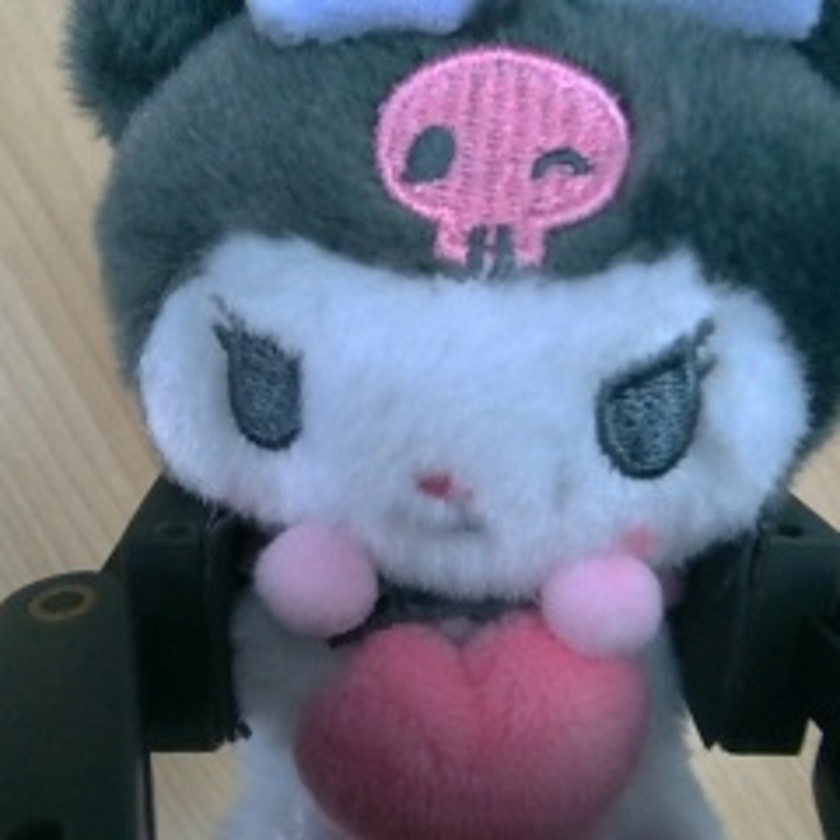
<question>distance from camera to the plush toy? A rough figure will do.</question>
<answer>About 6 cm</answer>
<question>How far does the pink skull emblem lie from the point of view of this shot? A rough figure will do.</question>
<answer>About 6 cm</answer>
